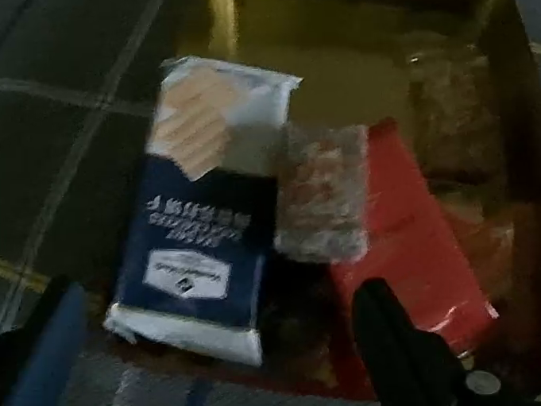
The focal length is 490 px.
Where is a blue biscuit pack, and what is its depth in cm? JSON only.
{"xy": [200, 234], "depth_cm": 18.2}
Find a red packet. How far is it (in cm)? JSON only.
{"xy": [416, 252], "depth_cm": 17.4}
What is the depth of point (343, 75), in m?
0.272
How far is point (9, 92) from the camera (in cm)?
29.7
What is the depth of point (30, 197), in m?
0.256
